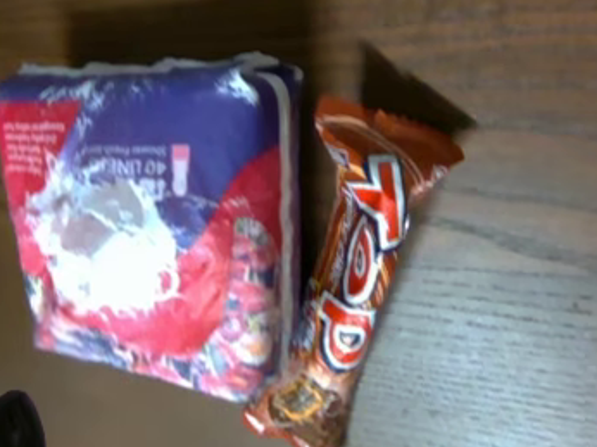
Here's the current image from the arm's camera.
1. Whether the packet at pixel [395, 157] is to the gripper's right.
yes
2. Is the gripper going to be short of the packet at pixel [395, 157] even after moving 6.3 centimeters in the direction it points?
yes
